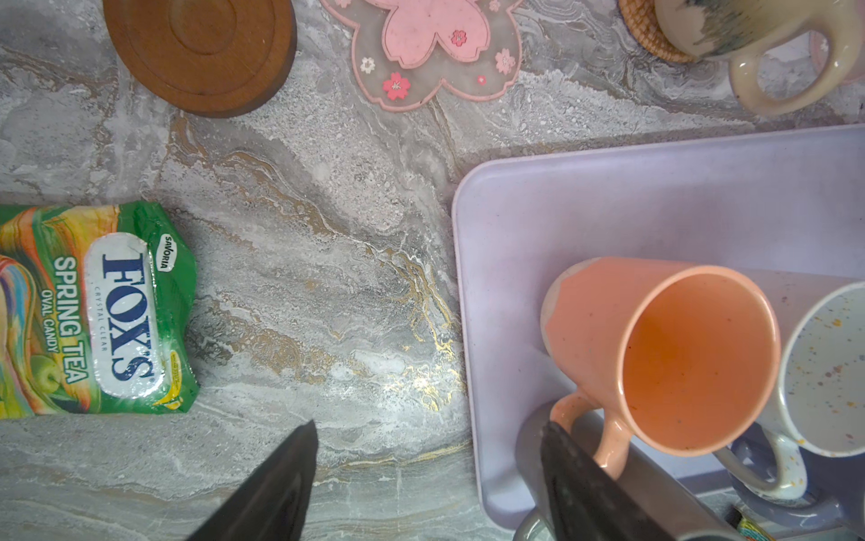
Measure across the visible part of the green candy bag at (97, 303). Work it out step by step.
True size ≈ 12.3 cm
Edges: (96, 206), (99, 412)
Apparent size = √((99 − 96)² + (412 − 206)²) = 206 px
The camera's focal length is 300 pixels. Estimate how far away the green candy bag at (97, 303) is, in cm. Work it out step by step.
Depth = focal length × true size ÷ apparent size = 300 × 12.3 ÷ 206 = 17.9 cm
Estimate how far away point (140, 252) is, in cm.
19.1
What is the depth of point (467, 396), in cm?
24.0
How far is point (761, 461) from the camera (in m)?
0.187
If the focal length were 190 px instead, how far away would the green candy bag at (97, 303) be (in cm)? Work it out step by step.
Depth = focal length × true size ÷ apparent size = 190 × 12.3 ÷ 206 = 11.3 cm
